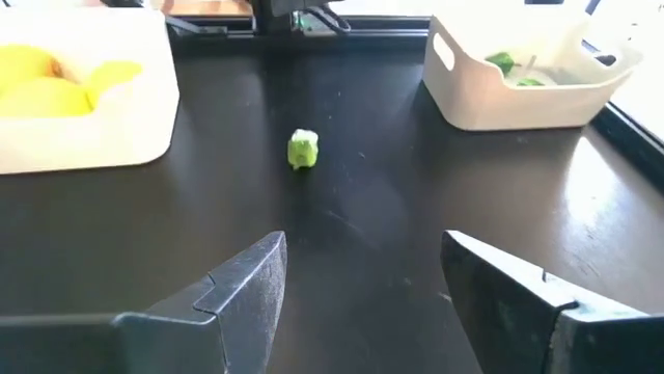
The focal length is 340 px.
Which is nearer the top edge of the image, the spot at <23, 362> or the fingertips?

the fingertips

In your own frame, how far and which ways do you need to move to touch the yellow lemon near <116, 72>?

left 20.6 cm, up 4.7 cm, forward 21.3 cm

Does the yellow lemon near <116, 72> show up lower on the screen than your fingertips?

no

